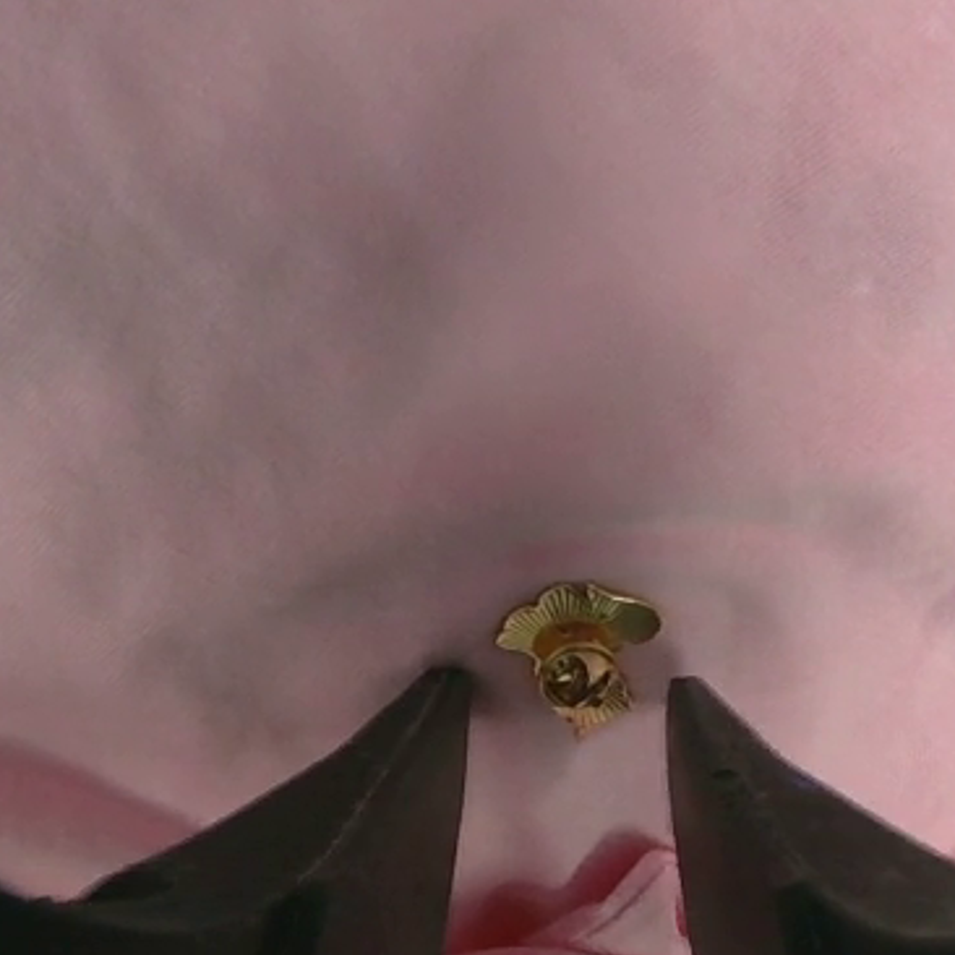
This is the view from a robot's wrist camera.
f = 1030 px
in the frame, does the pink garment at 924,311 sit left or right of the small gold brooch?
right

Relative to the photo, should the pink garment at 924,311 be pushed down or up so it arrives at the small gold brooch?
down

